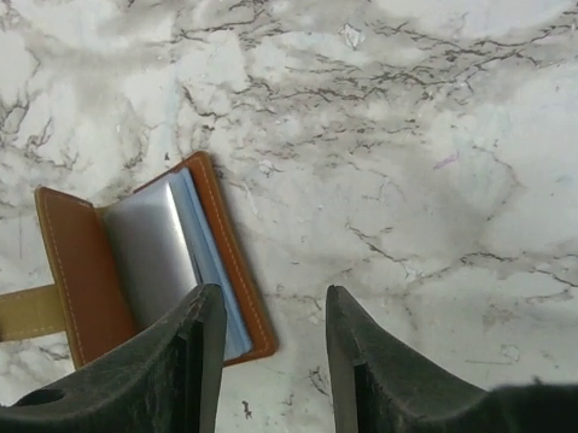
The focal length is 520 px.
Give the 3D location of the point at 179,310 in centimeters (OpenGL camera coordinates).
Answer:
(-2.5, -2.2, -12.1)

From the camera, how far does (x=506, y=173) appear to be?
0.633 ft

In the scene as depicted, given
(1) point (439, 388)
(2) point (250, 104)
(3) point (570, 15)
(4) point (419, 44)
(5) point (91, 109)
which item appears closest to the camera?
(1) point (439, 388)

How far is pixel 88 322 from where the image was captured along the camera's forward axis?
0.230 meters

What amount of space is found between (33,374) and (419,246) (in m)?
0.283

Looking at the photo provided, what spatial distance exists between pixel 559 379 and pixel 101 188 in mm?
248

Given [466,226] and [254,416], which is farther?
[254,416]

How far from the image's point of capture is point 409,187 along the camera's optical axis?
0.694 ft

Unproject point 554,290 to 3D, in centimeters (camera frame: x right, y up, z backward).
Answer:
(9.6, -2.7, -18.7)

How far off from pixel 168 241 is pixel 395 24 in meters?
0.147

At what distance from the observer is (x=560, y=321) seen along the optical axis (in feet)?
0.612

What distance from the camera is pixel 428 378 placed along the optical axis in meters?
0.080

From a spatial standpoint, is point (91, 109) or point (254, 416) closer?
point (254, 416)

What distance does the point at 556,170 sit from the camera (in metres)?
0.184

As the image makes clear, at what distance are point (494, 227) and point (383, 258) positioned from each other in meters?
0.046

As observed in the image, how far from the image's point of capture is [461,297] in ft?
0.669

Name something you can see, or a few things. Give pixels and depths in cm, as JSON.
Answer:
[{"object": "holder", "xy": [79, 282], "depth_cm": 23.6}]

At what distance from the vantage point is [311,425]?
243 millimetres
